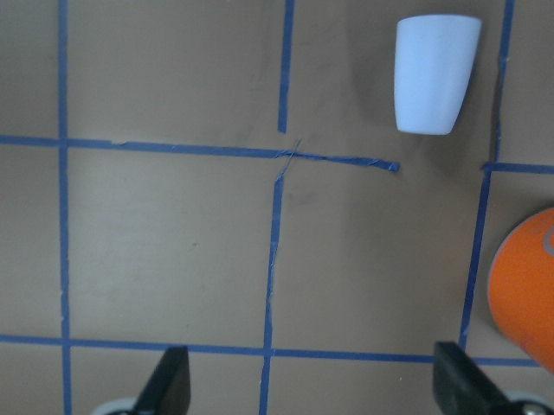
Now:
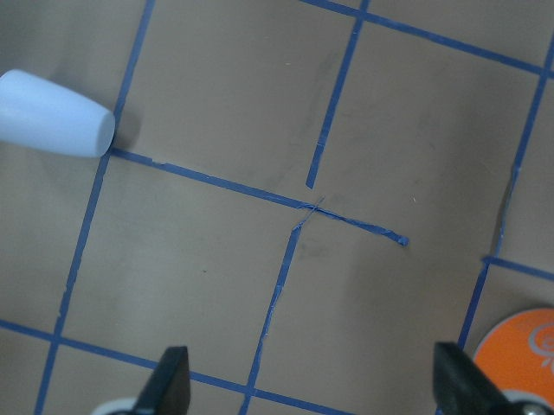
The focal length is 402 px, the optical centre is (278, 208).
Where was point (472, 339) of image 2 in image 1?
[485, 254]
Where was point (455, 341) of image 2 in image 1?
[469, 259]
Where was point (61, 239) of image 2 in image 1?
[43, 244]
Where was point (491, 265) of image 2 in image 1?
[493, 172]
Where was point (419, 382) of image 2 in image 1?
[439, 308]
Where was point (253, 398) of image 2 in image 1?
[273, 358]
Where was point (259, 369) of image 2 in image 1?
[273, 329]
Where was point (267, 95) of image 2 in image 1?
[213, 43]
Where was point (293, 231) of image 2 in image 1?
[275, 183]
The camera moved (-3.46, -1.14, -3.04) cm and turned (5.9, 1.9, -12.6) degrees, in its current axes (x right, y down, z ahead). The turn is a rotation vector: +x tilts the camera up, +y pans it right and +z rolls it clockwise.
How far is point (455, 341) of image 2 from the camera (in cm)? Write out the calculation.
Match in image 1: (469, 259)
Lens distortion: small
With the camera's turn undone = (469, 259) rotated by (-5.9, -1.9, 12.6) degrees = (437, 340)
Parallax in x = 437 − 455 = -18 px
Pixels from centre = 437 − 278 = 159 px
Depth = (focal length × move right − pixels from centre × move ahead) ÷ parallax = (402 × (-3.46) − 159 × (-3.04)) ÷ (-18) = (-1390.92 − (-483.36)) ÷ (-18) = -907.56 ÷ (-18) = 50.4 cm
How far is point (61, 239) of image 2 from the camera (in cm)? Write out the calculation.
Match in image 1: (43, 244)
Lens distortion: small
With the camera's turn undone = (43, 244) rotated by (-5.9, -1.9, 12.6) degrees = (16, 232)
Parallax in x = 16 − 61 = -45 px
Pixels from centre = 16 − 278 = -262 px
Depth = (focal length × move right − pixels from centre × move ahead) ÷ parallax = (402 × (-3.46) − (-262) × (-3.04)) ÷ (-45) = (-1390.92 − 796.48) ÷ (-45) = -2187.4 ÷ (-45) = 48.6 cm
